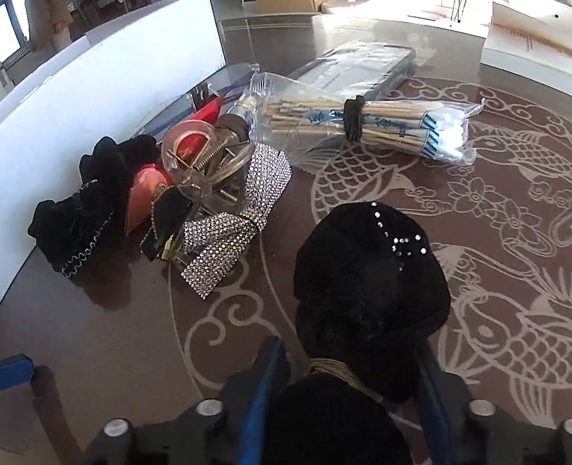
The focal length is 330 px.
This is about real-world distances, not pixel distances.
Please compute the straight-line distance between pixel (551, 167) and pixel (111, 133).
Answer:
35.3 cm
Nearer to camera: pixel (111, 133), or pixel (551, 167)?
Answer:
pixel (551, 167)
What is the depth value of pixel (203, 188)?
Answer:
13.6 cm
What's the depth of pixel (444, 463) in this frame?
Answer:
5.6 cm
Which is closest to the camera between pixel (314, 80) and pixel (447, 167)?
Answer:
pixel (447, 167)
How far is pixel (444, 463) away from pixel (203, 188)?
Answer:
13.0 cm
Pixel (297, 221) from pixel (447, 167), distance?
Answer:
9.7 cm
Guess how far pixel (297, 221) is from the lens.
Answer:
17.2 cm
